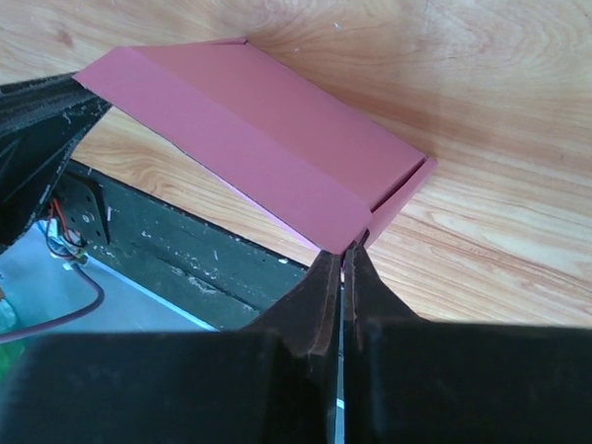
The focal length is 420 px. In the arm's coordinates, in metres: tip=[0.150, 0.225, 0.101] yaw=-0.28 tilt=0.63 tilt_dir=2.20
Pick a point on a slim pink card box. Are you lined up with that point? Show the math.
Slim pink card box: at (294, 148)
Where the gripper would land, going straight down: (419, 164)
Offset right in the image ≈ -0.025 m
Offset up in the image ≈ 0.028 m
Image right, in the arm's axes = (cos(yaw), sin(yaw)) = (cos(-0.28), sin(-0.28)) = (0.961, -0.276)
Image up, in the arm's axes = (-sin(yaw), cos(yaw)) = (0.276, 0.961)
Move = offset right * image right + offset up * image up = -0.025 * (0.961, -0.276) + 0.028 * (0.276, 0.961) = (-0.016, 0.034) m
Target = tip + move = (0.150, 0.225) + (-0.016, 0.034) = (0.134, 0.259) m
Distance to move = sqrt((-0.016)^2 + 0.034^2) = 0.038 m
Lined up (within 0.02 m)? 0.038 >= 0.02, so no
